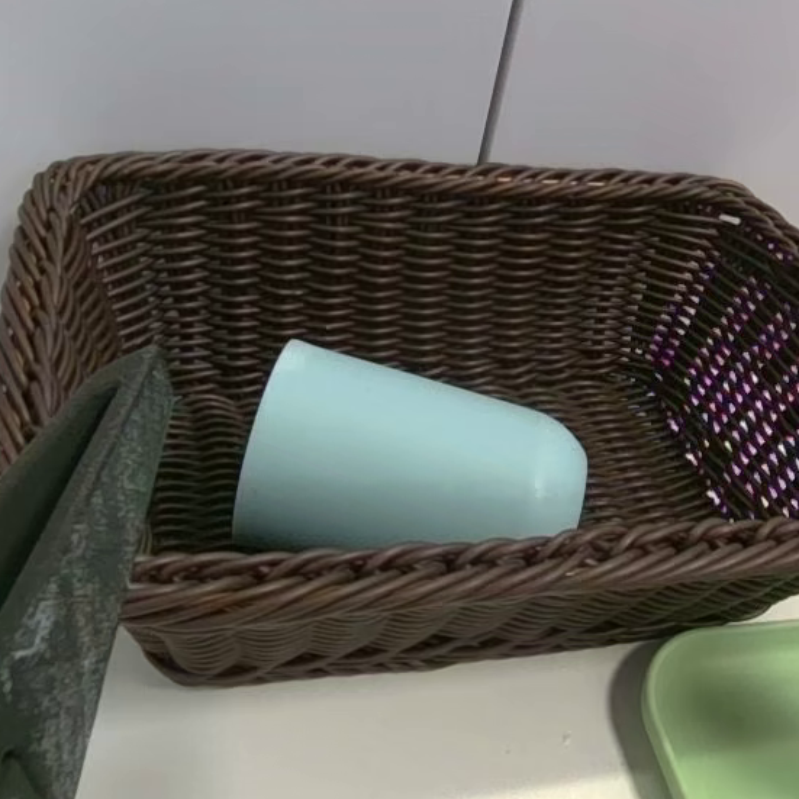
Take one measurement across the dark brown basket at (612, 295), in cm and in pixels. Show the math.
Actual span ≈ 18.8 cm
Opposite edges: (436, 164), (455, 662)
Span in pixels = √((455 − 436)² + (662 − 164)²) = 498 px
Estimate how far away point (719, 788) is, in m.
0.303
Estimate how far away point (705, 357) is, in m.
0.410
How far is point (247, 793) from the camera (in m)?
0.280
